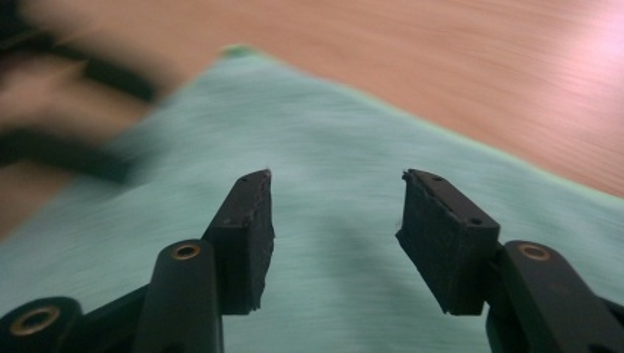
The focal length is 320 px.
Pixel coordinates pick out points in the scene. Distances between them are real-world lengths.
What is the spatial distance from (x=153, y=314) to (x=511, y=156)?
0.17 m

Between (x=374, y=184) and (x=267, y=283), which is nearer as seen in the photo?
(x=267, y=283)

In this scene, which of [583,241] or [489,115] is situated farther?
[489,115]

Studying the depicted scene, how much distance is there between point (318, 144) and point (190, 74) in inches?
4.28

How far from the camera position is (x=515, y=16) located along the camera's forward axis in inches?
9.01

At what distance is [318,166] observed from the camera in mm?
164

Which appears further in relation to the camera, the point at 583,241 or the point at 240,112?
the point at 240,112

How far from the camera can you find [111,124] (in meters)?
0.19

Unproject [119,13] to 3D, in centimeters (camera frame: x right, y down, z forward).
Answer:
(-16.1, -13.8, 26.7)

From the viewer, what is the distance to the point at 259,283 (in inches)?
3.16

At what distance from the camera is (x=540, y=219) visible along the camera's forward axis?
0.14m

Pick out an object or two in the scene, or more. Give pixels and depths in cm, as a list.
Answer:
- cloth (331, 147): 17.1 cm

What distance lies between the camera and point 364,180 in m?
0.16

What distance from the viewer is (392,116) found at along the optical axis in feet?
0.59

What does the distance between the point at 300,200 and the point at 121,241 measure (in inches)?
3.37

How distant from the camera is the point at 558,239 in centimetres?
13.5

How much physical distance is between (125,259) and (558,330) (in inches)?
6.04

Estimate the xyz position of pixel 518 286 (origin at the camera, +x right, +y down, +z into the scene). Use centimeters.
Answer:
(3.8, 2.0, 5.8)
